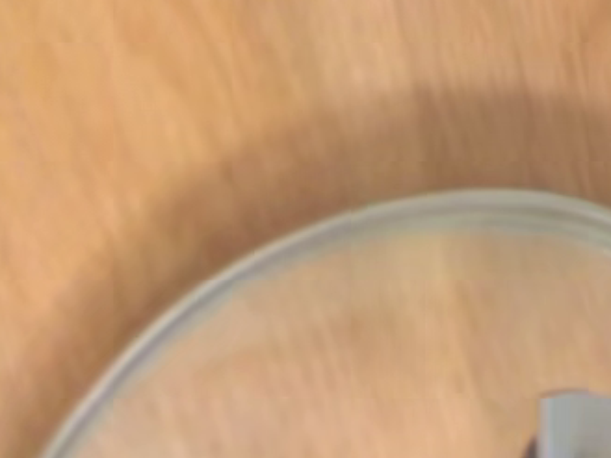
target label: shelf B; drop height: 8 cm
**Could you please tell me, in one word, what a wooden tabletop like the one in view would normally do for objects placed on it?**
Support

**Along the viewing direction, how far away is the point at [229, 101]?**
0.161 m.

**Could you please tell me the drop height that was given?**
The drop height given is 8 cm.

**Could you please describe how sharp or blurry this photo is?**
The photo is quite blurry, with soft edges and little fine detail.

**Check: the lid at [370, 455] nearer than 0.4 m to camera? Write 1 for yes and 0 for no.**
1

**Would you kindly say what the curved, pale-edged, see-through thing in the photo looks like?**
Rim of a clear round object

